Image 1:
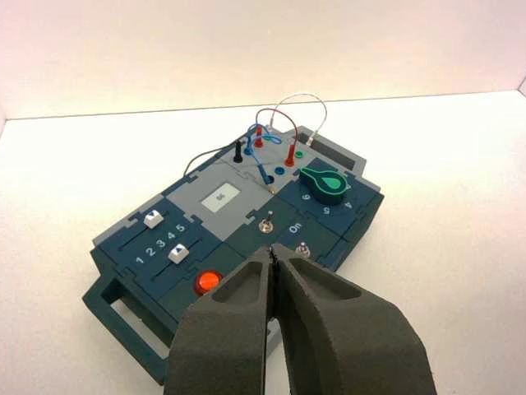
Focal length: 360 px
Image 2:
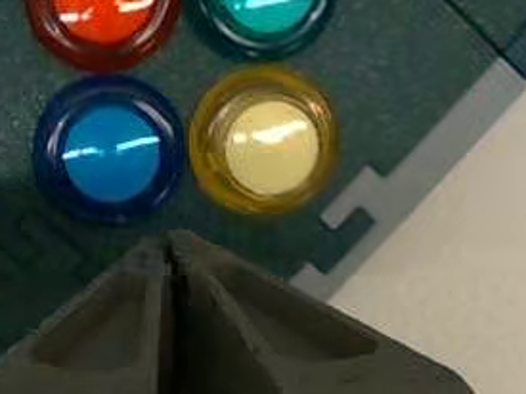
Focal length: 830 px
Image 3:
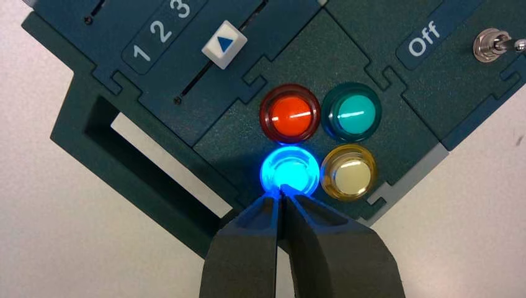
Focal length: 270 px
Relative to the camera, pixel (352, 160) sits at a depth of 146 mm.
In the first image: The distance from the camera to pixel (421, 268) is 513 mm.
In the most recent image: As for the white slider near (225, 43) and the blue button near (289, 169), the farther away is the blue button.
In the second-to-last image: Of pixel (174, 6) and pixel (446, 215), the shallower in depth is pixel (174, 6).
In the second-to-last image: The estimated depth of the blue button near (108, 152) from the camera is 170 mm.
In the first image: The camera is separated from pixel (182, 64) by 639 mm.
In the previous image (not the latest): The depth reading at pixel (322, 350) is 95 mm.
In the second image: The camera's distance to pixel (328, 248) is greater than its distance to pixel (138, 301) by 85 mm.
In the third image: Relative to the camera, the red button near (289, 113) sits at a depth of 138 mm.
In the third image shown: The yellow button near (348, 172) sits 146 mm from the camera.
